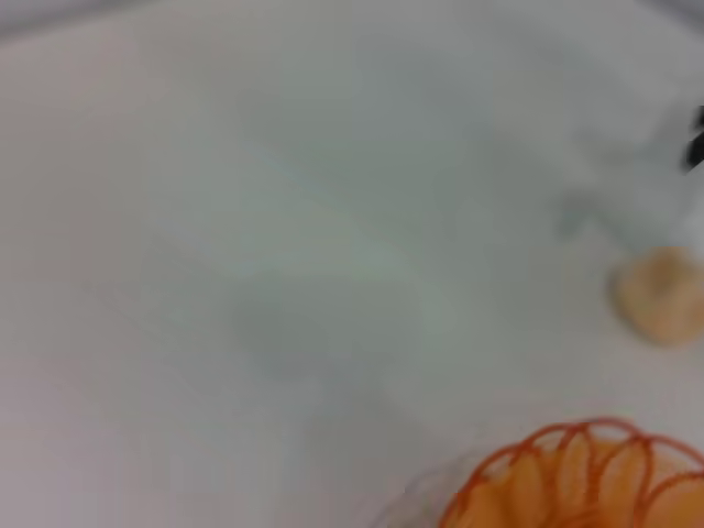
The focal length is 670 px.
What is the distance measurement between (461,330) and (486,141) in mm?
196

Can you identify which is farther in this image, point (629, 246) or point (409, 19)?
point (409, 19)

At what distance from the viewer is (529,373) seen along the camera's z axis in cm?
37.8

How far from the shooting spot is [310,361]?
0.334 m

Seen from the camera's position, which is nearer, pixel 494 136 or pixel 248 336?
pixel 248 336

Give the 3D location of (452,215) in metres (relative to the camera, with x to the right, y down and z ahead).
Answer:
(0.072, -0.035, 0.447)

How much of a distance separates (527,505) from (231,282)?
0.178 m

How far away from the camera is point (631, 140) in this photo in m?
0.600

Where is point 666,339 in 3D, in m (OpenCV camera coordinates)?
(0.201, 0.046, 0.424)

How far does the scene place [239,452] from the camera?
292 mm

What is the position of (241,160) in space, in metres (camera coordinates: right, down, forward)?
(-0.064, -0.066, 0.414)

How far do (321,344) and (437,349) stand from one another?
2.63 inches

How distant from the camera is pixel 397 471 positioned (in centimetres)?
31.1

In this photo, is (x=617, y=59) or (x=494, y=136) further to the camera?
(x=617, y=59)

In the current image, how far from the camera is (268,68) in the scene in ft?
1.599

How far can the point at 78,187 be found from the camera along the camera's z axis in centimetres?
35.9

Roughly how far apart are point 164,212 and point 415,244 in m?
0.151

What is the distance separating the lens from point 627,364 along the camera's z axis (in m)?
0.409

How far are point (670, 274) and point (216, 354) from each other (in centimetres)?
29.2

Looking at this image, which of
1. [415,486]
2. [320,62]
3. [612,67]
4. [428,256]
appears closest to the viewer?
[415,486]

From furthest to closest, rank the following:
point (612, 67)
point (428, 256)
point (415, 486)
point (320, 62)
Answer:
point (612, 67) → point (320, 62) → point (428, 256) → point (415, 486)

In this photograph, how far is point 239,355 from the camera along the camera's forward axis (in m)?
0.323

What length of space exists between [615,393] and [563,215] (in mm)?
149
